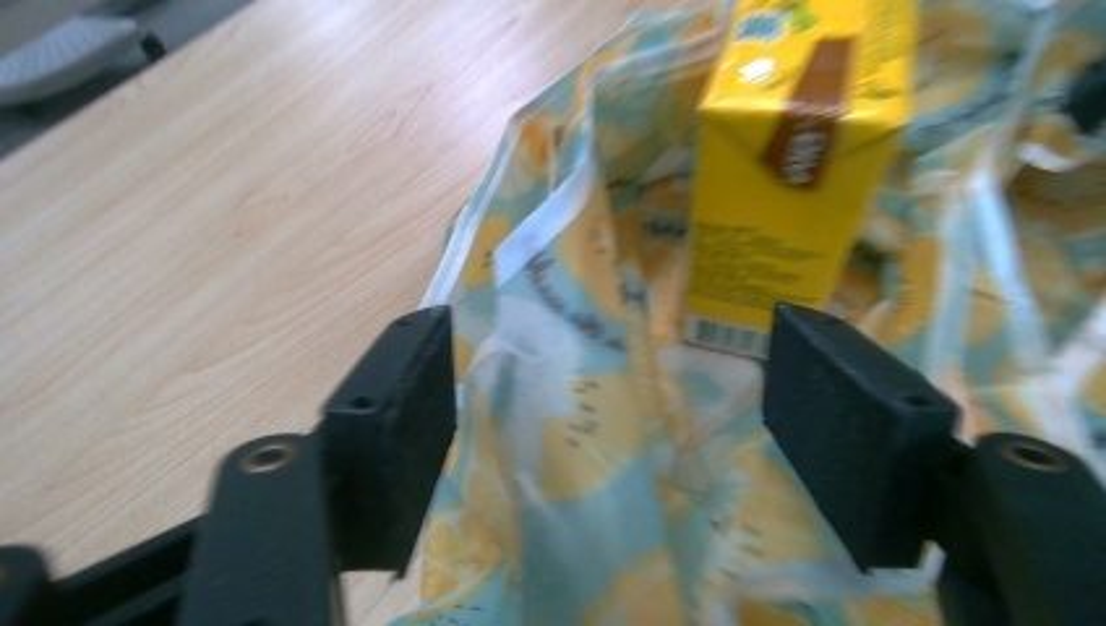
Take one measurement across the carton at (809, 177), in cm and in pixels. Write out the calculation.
Physical size ≈ 3.8 cm
Endpoints: (697, 168), (876, 183)
Size in the image = sqrt((876 - 697)^2 + (183 - 168)^2) = 180 px
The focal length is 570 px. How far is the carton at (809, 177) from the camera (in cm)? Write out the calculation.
Depth = focal length * physical size / size in the image = 570 * 3.8 / 180 = 12.0 cm
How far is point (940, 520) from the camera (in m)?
0.07
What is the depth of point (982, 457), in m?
0.06
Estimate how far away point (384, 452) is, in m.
0.07
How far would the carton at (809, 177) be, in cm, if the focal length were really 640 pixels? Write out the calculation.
Depth = focal length * physical size / size in the image = 640 * 3.8 / 180 = 13.5 cm
